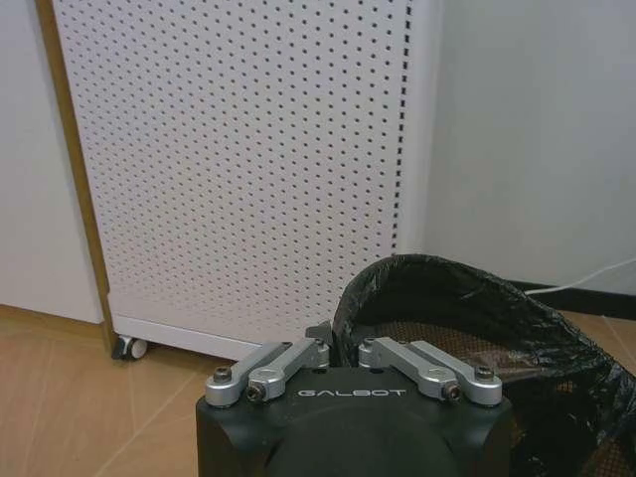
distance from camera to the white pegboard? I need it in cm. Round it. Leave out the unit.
55
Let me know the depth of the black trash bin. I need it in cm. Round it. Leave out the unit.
26
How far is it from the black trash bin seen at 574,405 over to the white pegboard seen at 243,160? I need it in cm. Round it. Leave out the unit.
46
